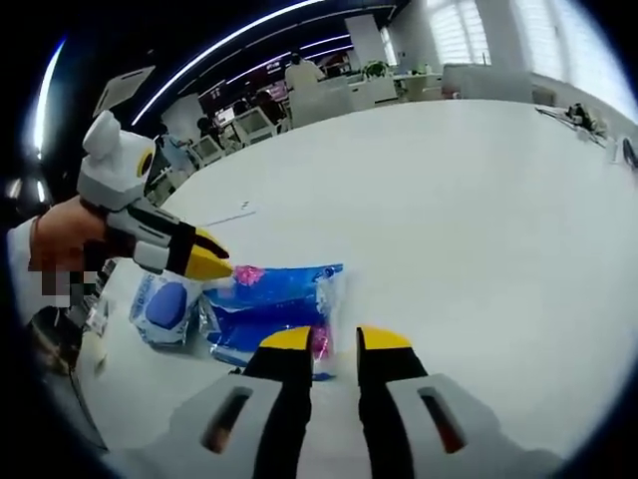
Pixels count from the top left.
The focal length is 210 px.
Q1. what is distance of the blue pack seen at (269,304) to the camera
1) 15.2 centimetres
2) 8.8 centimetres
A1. 1)

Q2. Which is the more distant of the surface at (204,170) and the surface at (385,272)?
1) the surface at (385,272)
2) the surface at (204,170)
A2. 2)

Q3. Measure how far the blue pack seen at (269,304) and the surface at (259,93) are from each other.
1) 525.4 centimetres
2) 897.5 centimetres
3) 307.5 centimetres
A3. 3)

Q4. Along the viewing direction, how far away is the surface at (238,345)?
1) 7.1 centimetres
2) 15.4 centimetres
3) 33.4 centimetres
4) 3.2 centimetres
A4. 2)

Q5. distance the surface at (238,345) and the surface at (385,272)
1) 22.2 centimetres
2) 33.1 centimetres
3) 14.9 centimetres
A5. 3)

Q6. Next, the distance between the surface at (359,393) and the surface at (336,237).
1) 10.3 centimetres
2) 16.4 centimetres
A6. 2)

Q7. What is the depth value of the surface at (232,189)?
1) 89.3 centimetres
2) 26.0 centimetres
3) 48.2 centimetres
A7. 3)

